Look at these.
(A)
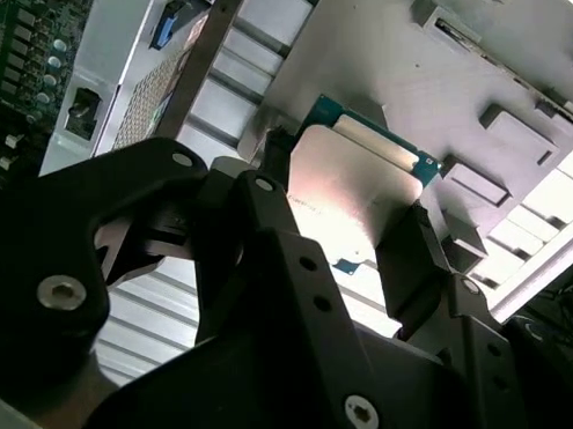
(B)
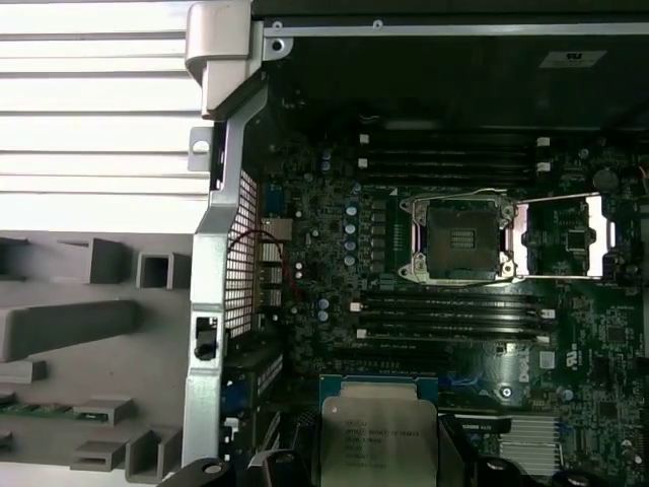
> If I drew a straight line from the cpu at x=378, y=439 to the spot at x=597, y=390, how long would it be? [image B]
264 millimeters
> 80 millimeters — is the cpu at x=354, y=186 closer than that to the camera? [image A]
no
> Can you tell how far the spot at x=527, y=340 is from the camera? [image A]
104 millimeters
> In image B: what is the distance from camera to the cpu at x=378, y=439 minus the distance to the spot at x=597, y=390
-172 millimeters
